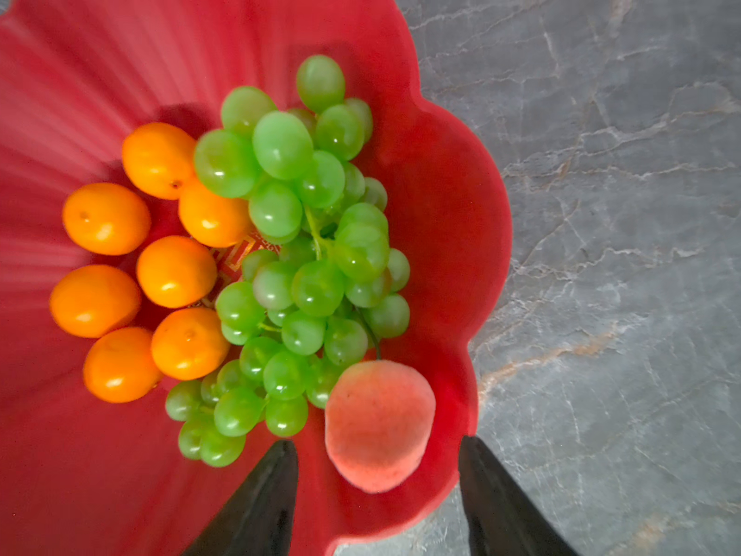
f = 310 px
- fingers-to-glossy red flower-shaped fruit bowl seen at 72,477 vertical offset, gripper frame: 5.1 centimeters down
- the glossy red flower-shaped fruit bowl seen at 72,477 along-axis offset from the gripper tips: 2.7 centimeters
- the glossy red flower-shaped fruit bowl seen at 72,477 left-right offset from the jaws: 13.6 centimeters to the left
